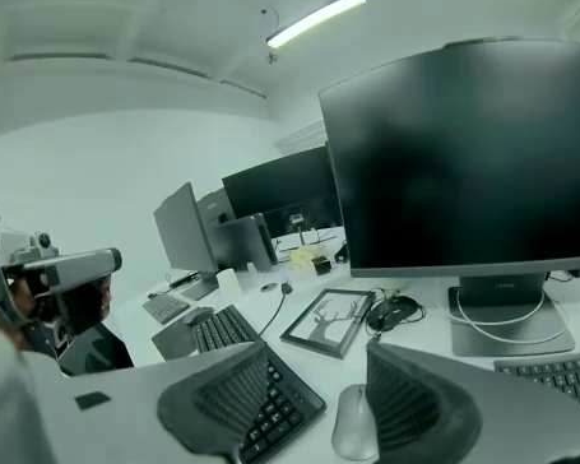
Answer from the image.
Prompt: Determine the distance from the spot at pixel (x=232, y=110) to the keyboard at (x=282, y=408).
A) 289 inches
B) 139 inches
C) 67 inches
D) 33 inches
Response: B

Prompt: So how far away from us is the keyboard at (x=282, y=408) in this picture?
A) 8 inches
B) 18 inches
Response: A

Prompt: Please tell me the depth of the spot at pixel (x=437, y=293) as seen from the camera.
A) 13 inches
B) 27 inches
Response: A

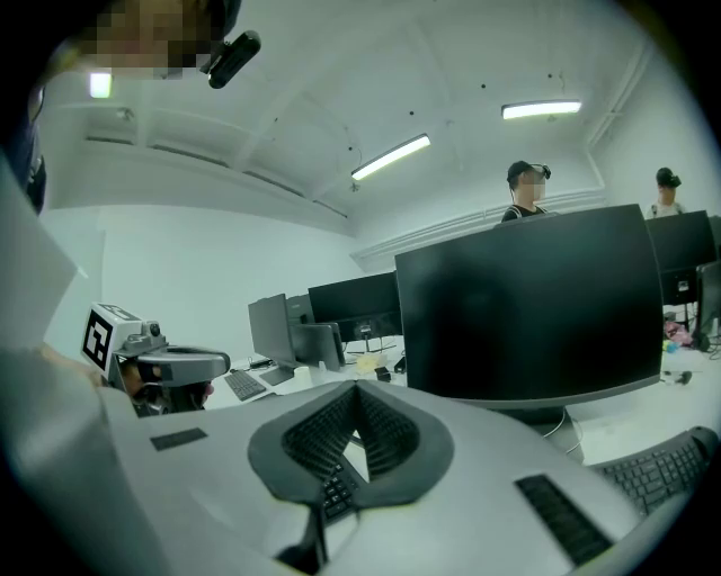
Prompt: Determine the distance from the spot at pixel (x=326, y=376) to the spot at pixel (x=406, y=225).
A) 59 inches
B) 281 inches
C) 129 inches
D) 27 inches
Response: C

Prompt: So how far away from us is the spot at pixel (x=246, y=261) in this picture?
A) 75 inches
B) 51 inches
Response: A

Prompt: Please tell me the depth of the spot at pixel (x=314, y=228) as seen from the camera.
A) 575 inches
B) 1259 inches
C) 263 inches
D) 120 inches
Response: D

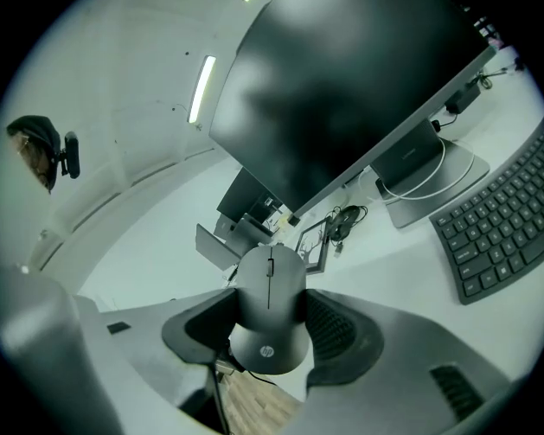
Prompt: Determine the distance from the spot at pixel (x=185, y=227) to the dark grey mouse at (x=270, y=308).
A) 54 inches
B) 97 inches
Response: B

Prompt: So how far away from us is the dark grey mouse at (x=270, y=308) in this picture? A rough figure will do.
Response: 3 inches

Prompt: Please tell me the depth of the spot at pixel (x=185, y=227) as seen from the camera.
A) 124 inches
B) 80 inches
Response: B

